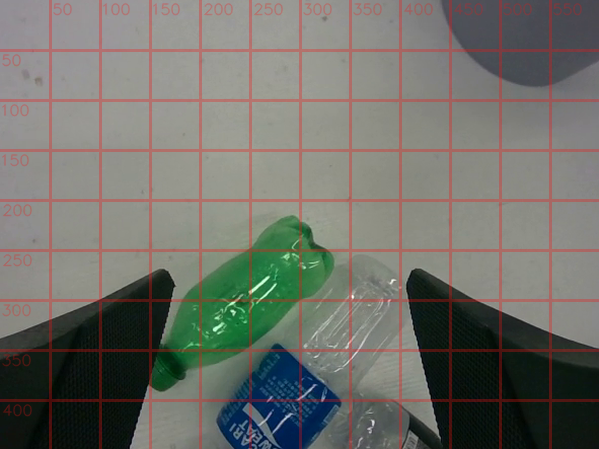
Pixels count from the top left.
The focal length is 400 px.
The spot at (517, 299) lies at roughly 37.1 cm from the camera.
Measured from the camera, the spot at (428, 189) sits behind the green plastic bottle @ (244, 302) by 10.0 cm.
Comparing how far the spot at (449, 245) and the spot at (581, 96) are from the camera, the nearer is the spot at (449, 245).
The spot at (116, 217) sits 31.7 cm from the camera.
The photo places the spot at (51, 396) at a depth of 7.9 cm.
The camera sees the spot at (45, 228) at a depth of 30.6 cm.
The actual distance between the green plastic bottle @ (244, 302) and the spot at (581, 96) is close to 43.4 cm.
